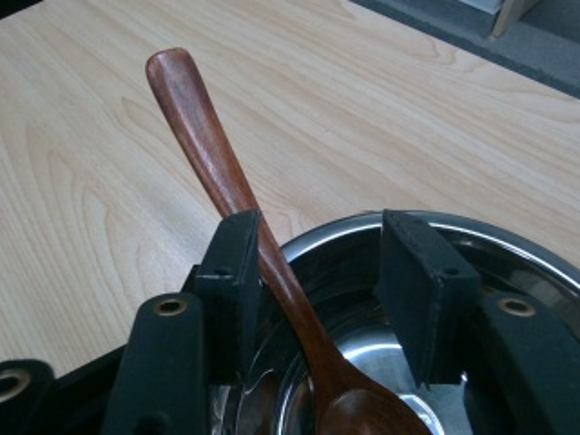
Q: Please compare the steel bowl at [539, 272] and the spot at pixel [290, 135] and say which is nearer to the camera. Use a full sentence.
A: Of the steel bowl at [539, 272] and the spot at pixel [290, 135], the lower depth value goes to the steel bowl at [539, 272].
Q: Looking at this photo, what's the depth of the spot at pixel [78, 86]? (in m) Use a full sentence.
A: From the viewpoint of this photo, the spot at pixel [78, 86] is 0.260 m away.
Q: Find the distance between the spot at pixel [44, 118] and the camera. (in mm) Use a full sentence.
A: Measured from the camera, the spot at pixel [44, 118] is 245 mm away.
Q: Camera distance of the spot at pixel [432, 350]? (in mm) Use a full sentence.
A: The spot at pixel [432, 350] is at a depth of 75 mm.
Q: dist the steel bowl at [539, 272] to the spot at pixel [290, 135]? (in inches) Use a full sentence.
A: The actual distance between the steel bowl at [539, 272] and the spot at pixel [290, 135] is close to 5.7 in.
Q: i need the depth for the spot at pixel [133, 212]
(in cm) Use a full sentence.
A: The camera sees the spot at pixel [133, 212] at a depth of 20.2 cm.
